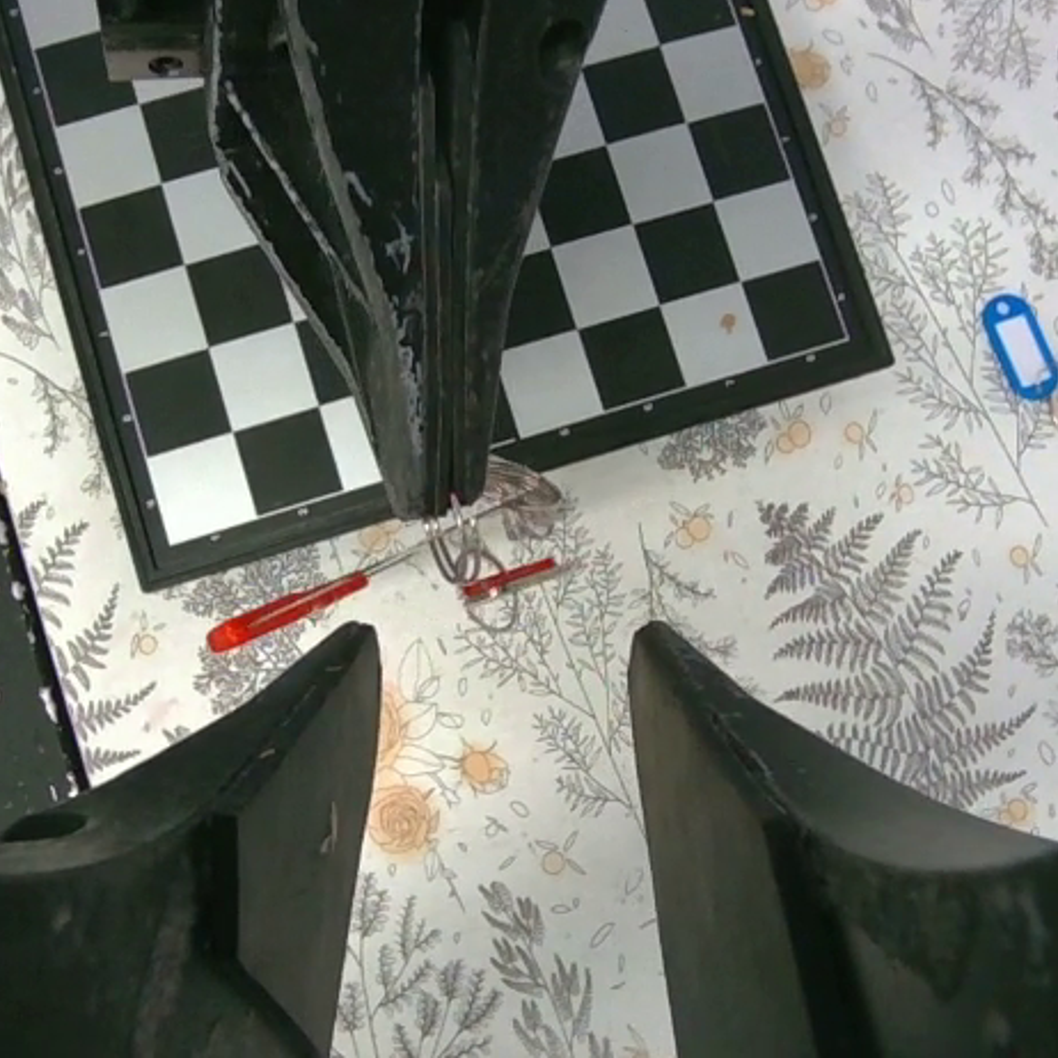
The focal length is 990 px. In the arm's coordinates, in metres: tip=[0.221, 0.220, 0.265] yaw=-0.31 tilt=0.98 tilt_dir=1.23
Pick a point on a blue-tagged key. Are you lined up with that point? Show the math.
Blue-tagged key: at (1008, 319)
Going straight down, the gripper lands at: (489, 633)
Error right in the picture ≈ 0.228 m
Error up in the picture ≈ 0.134 m
Picture right, in the arm's axes = (cos(yaw), sin(yaw)) = (cos(-0.31), sin(-0.31)) = (0.952, -0.305)
Picture up, in the arm's axes = (-sin(yaw), cos(yaw)) = (0.305, 0.952)
Move = error right * picture right + error up * picture up = 0.228 * (0.952, -0.305) + 0.134 * (0.305, 0.952) = (0.258, 0.058) m
Target = tip + move = (0.221, 0.220) + (0.258, 0.058) = (0.479, 0.278) m
Length of the move = sqrt(0.258^2 + 0.058^2) = 0.264 m
Lined up (within 0.02 m)? 0.264 >= 0.02, so no
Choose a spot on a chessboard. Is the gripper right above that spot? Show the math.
Chessboard: at (690, 301)
Going straight down, the gripper lands at: (489, 633)
Error right in the picture ≈ 0.083 m
Error up in the picture ≈ 0.134 m
Picture right, in the arm's axes = (cos(yaw), sin(yaw)) = (cos(-0.31), sin(-0.31)) = (0.952, -0.305)
Picture up, in the arm's axes = (-sin(yaw), cos(yaw)) = (0.305, 0.952)
Move = error right * picture right + error up * picture up = 0.083 * (0.952, -0.305) + 0.134 * (0.305, 0.952) = (0.120, 0.102) m
Target = tip + move = (0.221, 0.220) + (0.120, 0.102) = (0.341, 0.322) m
Length of the move = sqrt(0.120^2 + 0.102^2) = 0.157 m
Lined up (within 0.02 m)? 0.157 >= 0.02, so no
